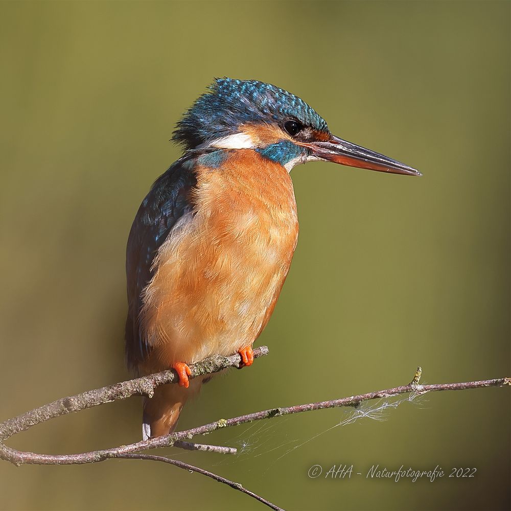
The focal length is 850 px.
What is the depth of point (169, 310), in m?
0.287
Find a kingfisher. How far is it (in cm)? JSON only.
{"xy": [222, 233], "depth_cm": 28.0}
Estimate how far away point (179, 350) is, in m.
0.292
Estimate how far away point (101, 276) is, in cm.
37.6
